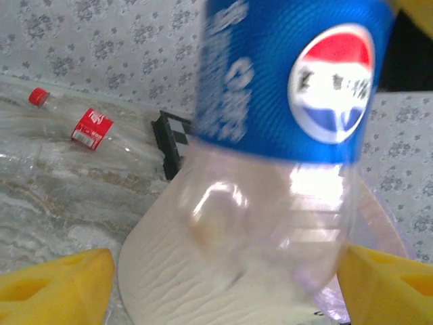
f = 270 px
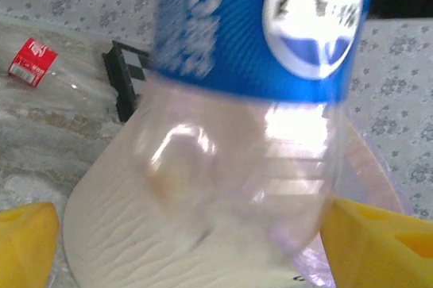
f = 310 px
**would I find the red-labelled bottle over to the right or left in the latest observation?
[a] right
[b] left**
b

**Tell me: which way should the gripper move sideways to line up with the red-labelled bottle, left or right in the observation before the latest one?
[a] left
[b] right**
a

